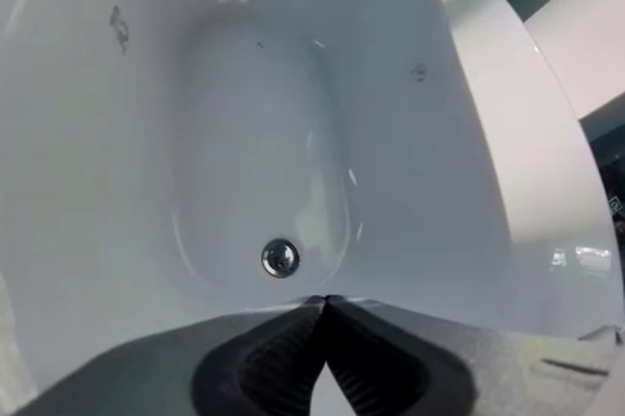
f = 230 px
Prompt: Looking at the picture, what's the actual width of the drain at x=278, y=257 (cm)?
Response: Looks like 7.0 centimetres.

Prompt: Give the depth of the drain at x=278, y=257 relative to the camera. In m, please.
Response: It's about 0.390 metres away.

